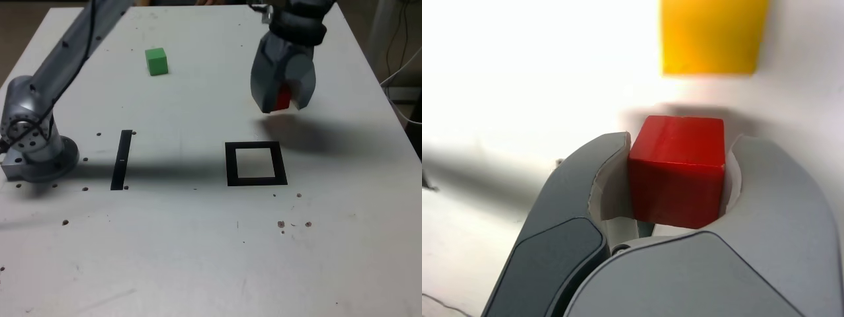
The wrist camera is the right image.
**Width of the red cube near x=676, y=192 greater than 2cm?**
yes

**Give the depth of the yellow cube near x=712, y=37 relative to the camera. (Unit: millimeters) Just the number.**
102

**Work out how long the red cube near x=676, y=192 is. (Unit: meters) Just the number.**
0.054

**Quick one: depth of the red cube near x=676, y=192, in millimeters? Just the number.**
109

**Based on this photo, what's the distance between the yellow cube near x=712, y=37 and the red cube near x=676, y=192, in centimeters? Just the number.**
6.4

